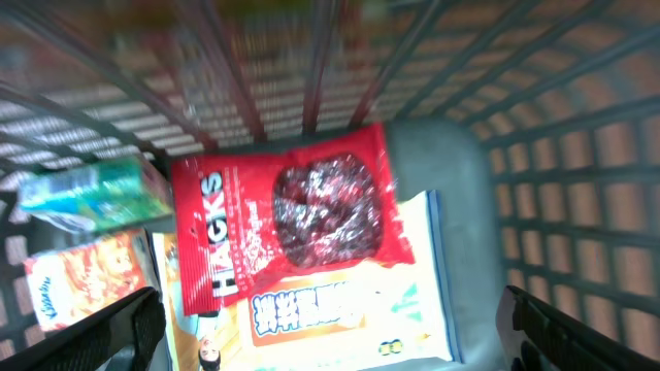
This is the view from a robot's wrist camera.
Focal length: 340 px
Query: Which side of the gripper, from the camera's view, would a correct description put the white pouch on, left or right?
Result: Right
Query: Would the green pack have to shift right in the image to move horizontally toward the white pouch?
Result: Yes
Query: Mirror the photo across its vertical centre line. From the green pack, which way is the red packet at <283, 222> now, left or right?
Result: Left
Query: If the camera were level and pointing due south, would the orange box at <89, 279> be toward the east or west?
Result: East
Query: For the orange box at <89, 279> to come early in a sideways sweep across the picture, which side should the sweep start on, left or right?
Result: Left
